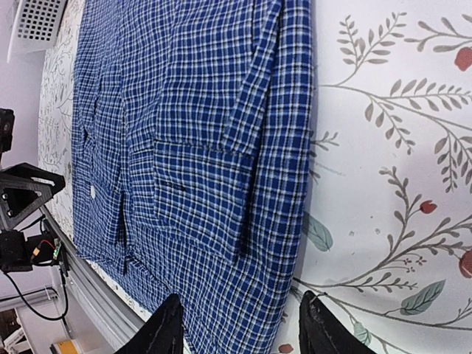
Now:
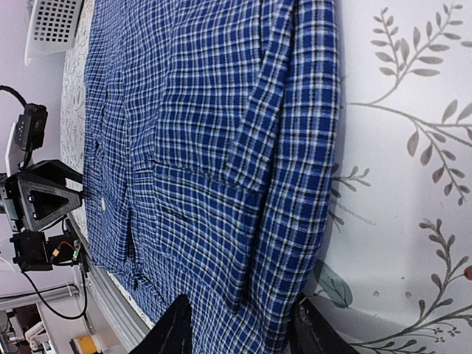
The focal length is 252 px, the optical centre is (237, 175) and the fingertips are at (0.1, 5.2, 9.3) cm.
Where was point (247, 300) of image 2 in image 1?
[246, 252]
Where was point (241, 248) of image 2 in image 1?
[238, 203]
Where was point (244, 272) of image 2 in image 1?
[241, 224]
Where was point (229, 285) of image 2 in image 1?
[228, 238]
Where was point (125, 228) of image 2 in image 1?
[117, 212]
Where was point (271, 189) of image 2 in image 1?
[261, 153]
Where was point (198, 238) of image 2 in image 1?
[195, 204]
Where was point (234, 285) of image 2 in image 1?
[233, 236]
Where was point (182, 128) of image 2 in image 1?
[183, 109]
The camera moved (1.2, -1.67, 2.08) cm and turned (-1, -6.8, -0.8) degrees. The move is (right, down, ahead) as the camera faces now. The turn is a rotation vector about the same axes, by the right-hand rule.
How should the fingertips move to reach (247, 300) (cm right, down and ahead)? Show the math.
Match in image 1: (246, 252)
Lens distortion: too large to triangulate
Depth by eye ≈ 9.6 cm
Right of the camera ≈ 0.4 cm
Down from the camera ≈ 5.2 cm
From the fingertips = (right, down, depth) - fingertips = (0.4, 5.2, 9.6) - (0.1, 5.2, 9.3) = (0.3, 0.0, 0.3) cm
Between the fingers? yes
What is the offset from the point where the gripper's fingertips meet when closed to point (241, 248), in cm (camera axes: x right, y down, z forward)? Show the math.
Match in image 1: (238, 203)
Lens distortion: small
Without the rotation = (238, 203) rotated by (1, 6.8, 0.8) degrees = (268, 199)
Shift in y = 199 - 248 = -49 px
Pixels from centre = 199 - 175 = 24 px
Depth = (focal length × move down - pixels from centre × move ahead) / shift = (252 × (-1.67) - 24 × 2.08) / (-49) = (-420.84 - 49.92) / (-49) = -470.76 / (-49) = 9.6 cm
Right of the camera = (x - centre x) × depth / focal length = (241 - 237) × 9.6 / 252 = 0.2 cm
Down from the camera = (y - centre y) × depth / focal length = (248 - 175) × 9.6 / 252 = 2.8 cm
From the fingertips = (right, down, depth) - fingertips = (0.2, 2.8, 9.6) - (0.1, 5.2, 9.3) = (0.1, -2.4, 0.3) cm
Between the fingers? no
